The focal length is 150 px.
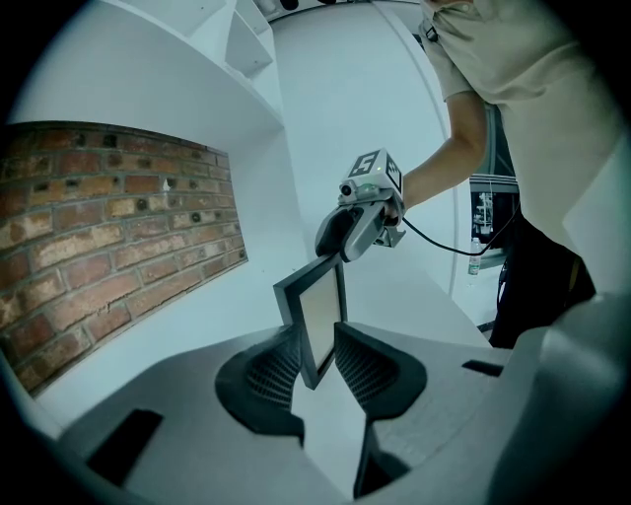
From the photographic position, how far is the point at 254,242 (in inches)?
21.07

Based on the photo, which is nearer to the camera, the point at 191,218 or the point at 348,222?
the point at 348,222

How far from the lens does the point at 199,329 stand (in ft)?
0.949

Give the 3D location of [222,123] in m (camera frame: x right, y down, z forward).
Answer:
(-0.260, -0.350, 0.296)

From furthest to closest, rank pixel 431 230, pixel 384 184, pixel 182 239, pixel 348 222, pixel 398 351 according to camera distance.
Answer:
1. pixel 431 230
2. pixel 182 239
3. pixel 348 222
4. pixel 384 184
5. pixel 398 351

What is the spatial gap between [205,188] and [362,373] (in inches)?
26.05

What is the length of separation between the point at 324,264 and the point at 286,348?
0.093 metres

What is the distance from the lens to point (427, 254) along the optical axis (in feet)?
2.302

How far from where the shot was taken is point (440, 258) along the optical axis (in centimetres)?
69.1

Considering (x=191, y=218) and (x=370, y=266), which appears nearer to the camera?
(x=191, y=218)

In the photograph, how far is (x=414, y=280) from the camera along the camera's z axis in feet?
1.236

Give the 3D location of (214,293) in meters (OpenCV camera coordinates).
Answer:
(-0.300, 0.127, 0.379)

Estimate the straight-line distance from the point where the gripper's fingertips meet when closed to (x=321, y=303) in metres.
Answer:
0.046

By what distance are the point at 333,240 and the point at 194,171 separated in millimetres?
565

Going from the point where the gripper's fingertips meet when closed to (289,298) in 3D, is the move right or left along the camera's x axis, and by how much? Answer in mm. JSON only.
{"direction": "left", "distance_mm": 31}

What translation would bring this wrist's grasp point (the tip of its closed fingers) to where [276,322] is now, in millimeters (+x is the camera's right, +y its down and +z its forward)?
(-98, 109, 201)

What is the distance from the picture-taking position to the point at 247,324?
0.307 m

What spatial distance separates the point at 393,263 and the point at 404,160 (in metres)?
0.540

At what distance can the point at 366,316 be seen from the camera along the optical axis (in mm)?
291

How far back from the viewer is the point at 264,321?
1.042ft

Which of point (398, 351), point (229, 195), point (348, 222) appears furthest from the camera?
point (229, 195)

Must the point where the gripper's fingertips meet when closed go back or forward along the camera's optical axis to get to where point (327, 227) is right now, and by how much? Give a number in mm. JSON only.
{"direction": "forward", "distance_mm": 117}

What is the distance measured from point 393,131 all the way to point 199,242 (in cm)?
98.1

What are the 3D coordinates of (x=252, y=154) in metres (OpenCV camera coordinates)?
(-0.222, -0.336, 0.447)

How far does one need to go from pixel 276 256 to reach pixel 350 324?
0.462 metres

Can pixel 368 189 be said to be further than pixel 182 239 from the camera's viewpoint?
No

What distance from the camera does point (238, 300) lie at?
427 millimetres
